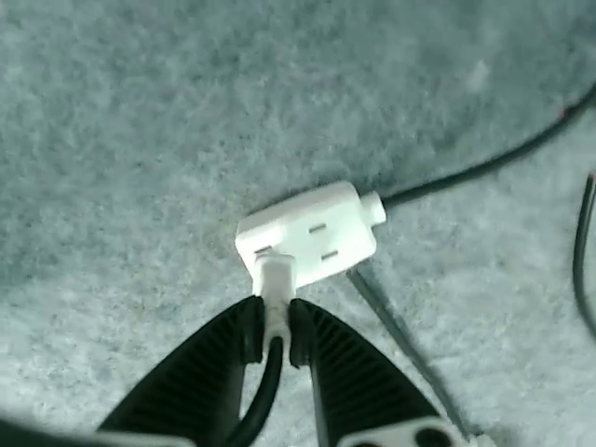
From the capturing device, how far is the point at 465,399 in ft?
0.715

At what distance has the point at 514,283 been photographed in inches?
7.55

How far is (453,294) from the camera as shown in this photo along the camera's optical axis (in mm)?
190

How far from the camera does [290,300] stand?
12.8 cm

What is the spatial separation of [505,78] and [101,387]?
21.3cm

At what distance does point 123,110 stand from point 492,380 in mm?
209

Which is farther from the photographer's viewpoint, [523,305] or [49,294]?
[523,305]

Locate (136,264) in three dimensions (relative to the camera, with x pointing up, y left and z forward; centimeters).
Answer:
(-1.6, 7.0, 17.0)

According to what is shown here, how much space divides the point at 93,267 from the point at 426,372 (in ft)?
0.517

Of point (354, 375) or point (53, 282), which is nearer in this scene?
point (354, 375)

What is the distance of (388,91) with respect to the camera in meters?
0.152

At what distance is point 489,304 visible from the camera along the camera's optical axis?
0.195m

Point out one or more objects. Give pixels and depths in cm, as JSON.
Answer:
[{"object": "white outlet", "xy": [311, 233], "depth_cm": 15.3}, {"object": "white plug", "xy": [274, 279], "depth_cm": 13.7}]

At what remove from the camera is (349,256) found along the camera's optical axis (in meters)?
0.158

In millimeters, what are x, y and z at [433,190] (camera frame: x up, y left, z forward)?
(13, -50, 167)

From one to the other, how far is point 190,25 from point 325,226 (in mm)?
81

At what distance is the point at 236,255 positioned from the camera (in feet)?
0.566

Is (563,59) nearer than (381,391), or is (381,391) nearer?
(381,391)
